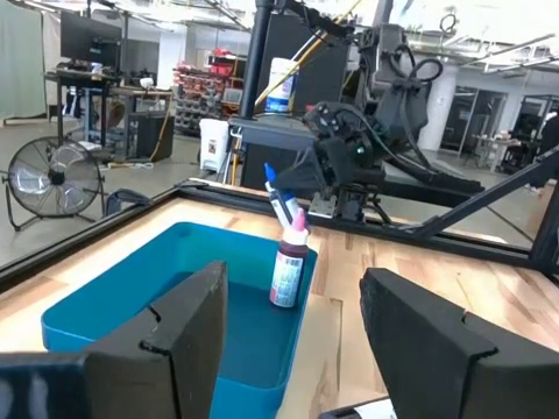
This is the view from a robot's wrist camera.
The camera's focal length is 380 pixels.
[request] Would you say point column 341, row 361 lies more than 20 centimetres from where the camera is?
A) No B) Yes
[reply] B) Yes
[request] Would you say point column 175, row 317 lies more than 9 centimetres from where the camera is?
A) No B) Yes
[reply] A) No
[request] Would you say point column 539, row 283 lies more than 33 centimetres from where the camera is?
A) No B) Yes
[reply] B) Yes
[request] Would you say point column 266, row 362 lies more than 20 centimetres from where the camera is?
A) No B) Yes
[reply] B) Yes
[request] Would you say point column 57, row 146 lies more than 400 centimetres from where the camera is?
A) No B) Yes
[reply] A) No
[request] Would you say point column 121, row 172 lies more than 200 centimetres from where the camera is?
A) No B) Yes
[reply] B) Yes
